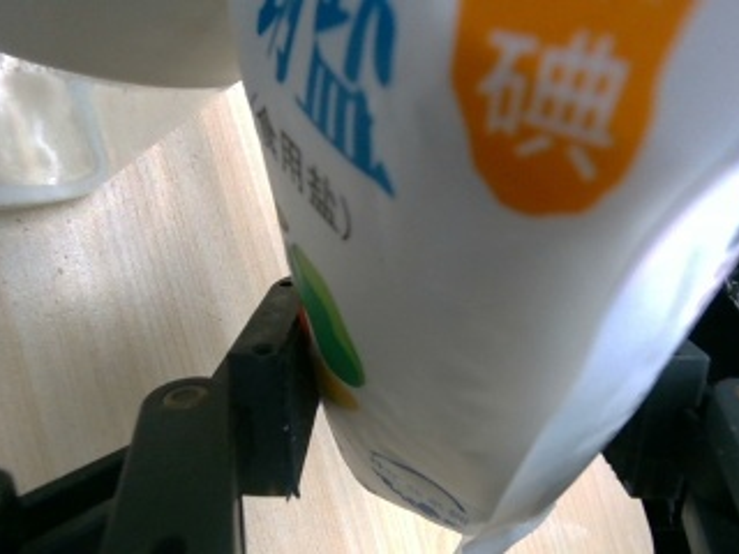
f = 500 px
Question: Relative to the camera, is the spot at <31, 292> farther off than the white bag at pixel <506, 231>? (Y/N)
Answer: Y

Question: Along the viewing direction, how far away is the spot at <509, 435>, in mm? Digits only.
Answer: 62

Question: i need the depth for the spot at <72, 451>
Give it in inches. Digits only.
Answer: 4.9

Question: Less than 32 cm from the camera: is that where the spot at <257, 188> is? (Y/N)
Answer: Y

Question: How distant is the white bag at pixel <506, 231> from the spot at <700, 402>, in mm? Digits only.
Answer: 50

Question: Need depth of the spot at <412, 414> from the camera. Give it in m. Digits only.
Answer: 0.068

